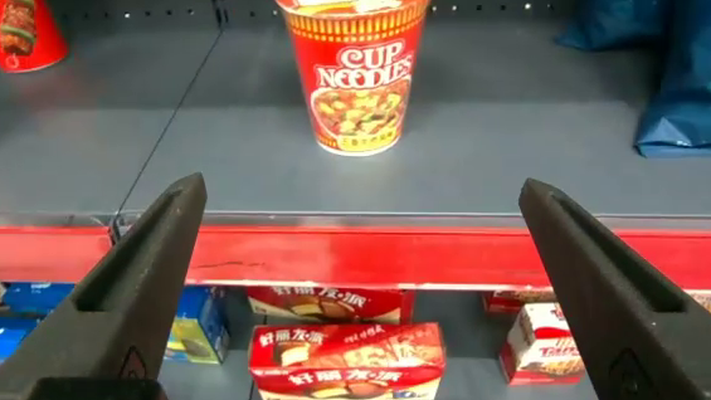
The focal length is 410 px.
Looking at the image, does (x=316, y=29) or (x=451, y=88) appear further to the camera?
(x=451, y=88)

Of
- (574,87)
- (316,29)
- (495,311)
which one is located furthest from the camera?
(495,311)

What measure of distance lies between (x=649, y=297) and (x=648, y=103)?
0.323 m

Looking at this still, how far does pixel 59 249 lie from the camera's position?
26.7 centimetres

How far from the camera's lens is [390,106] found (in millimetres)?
273

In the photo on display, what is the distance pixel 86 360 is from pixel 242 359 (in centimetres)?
60.7

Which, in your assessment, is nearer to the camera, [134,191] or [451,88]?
[134,191]

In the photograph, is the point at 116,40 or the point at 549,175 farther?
the point at 116,40

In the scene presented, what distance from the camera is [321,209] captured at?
262mm

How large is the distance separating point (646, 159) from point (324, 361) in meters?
0.394

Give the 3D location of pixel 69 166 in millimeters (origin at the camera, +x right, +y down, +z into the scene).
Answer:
(-218, -25, 303)

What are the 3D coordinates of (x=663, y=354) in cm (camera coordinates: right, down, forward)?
(5.1, 2.6, 7.1)

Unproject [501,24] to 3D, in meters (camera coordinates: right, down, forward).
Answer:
(0.159, -0.192, 0.456)

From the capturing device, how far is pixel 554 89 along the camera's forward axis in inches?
14.03

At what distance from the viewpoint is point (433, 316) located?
656 mm

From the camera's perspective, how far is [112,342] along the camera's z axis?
0.223 feet

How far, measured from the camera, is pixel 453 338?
63.2cm

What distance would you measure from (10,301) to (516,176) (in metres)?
0.665

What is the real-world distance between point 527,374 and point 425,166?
0.417 meters

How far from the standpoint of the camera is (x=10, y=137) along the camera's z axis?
0.330 meters

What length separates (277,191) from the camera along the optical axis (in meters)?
0.276

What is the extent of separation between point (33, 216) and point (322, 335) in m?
0.351

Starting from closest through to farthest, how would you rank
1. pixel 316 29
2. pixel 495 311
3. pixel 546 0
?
pixel 316 29, pixel 546 0, pixel 495 311
